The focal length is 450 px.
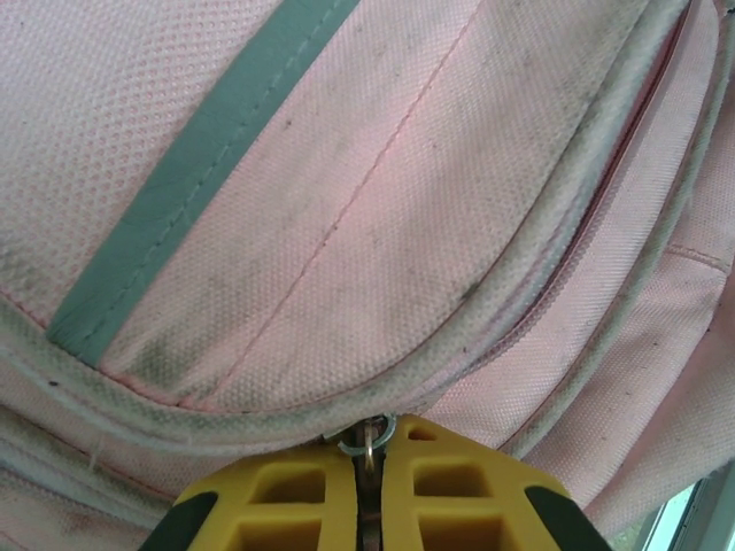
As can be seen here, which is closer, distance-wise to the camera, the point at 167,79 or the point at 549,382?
the point at 167,79

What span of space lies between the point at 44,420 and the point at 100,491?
17 mm

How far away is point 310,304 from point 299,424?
1.8 cm

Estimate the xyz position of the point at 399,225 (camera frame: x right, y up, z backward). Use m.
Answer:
(0.006, 0.008, -0.076)

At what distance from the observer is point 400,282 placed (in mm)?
74

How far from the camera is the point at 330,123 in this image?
7.5 centimetres

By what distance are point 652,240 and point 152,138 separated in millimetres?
107

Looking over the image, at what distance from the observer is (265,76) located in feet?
0.24

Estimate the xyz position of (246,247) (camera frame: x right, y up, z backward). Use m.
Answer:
(-0.019, 0.004, -0.072)

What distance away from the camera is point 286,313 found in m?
0.07

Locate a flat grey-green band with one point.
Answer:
(196, 172)

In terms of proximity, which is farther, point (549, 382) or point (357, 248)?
point (549, 382)

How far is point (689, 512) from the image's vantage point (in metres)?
0.17

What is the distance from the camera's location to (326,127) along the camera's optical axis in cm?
7.5

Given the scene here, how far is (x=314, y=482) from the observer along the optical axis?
71 millimetres

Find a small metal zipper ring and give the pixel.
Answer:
(365, 439)

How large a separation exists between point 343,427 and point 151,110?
57 millimetres

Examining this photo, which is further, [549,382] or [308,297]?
[549,382]

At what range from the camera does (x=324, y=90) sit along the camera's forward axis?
0.08 metres
